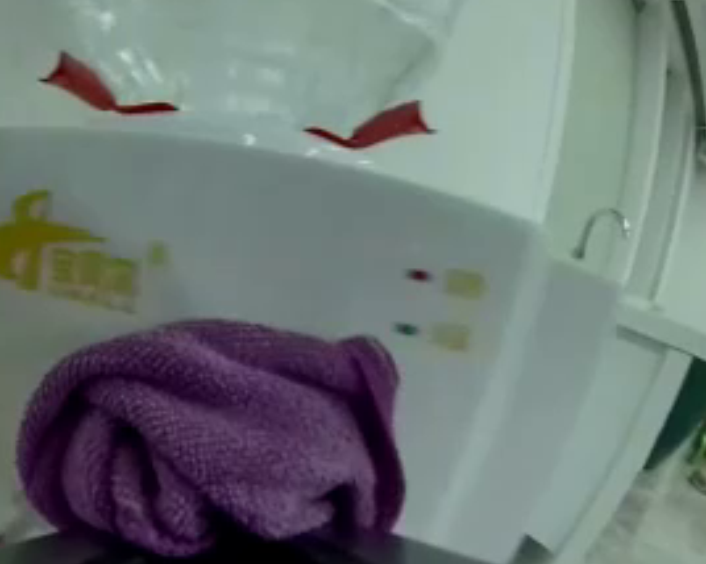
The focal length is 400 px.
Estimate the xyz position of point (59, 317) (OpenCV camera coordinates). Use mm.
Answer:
(-80, 9, 90)

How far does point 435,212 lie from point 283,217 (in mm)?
35

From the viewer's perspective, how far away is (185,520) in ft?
0.257

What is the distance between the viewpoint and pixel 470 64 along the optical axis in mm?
821

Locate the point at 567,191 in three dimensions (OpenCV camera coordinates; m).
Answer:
(0.792, -0.333, 1.452)

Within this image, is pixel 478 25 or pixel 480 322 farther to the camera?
pixel 478 25

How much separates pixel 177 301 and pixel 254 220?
0.028 m

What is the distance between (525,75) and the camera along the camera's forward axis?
999mm

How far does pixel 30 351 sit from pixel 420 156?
2.508ft

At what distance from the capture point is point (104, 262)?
8.9cm

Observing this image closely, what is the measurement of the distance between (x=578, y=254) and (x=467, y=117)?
2.913ft

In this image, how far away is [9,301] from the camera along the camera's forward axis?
0.089 metres

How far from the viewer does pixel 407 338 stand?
0.096m

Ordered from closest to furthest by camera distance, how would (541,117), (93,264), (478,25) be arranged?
(93,264), (478,25), (541,117)

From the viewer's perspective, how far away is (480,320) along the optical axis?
0.318 feet

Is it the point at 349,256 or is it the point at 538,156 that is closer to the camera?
the point at 349,256

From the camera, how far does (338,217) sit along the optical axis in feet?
0.304

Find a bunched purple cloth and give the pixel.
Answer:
[217,430]
